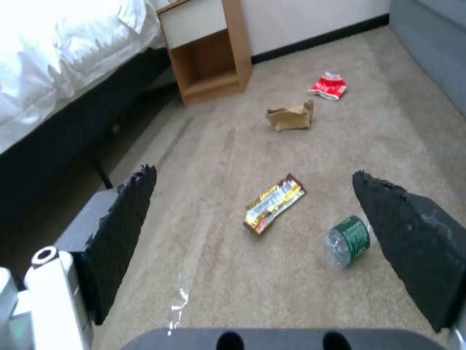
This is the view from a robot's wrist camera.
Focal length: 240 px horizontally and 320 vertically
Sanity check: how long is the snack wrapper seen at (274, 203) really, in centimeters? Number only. 20.3
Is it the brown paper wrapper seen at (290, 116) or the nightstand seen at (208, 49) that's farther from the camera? nightstand
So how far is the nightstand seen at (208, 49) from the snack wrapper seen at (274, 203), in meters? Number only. 1.227
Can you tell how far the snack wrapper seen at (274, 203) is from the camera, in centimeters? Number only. 67.1
